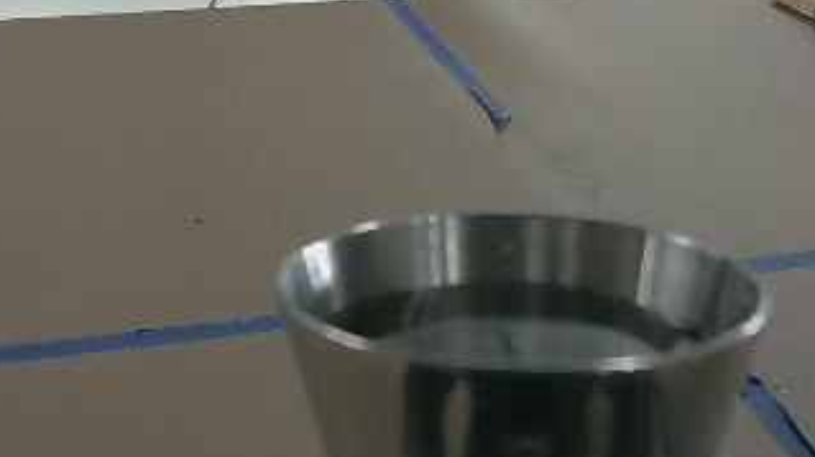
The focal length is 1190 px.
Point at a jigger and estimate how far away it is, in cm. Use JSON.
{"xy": [517, 450], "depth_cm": 14.6}
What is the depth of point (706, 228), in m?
0.439
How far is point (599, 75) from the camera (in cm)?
61.7
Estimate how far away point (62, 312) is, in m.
0.383
